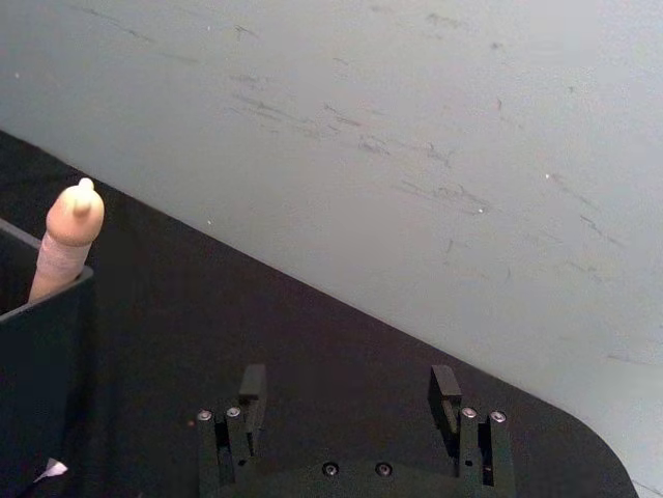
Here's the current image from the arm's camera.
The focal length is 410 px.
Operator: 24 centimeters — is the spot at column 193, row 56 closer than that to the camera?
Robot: no
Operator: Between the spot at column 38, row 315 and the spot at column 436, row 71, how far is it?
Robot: About 33.5 centimeters apart.
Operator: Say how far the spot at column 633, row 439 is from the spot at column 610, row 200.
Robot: Just about 25.4 centimeters.
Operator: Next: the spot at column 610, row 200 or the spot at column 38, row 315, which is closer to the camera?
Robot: The spot at column 38, row 315 is in front.
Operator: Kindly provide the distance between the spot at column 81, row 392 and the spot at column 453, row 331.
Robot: About 33.6 centimeters.
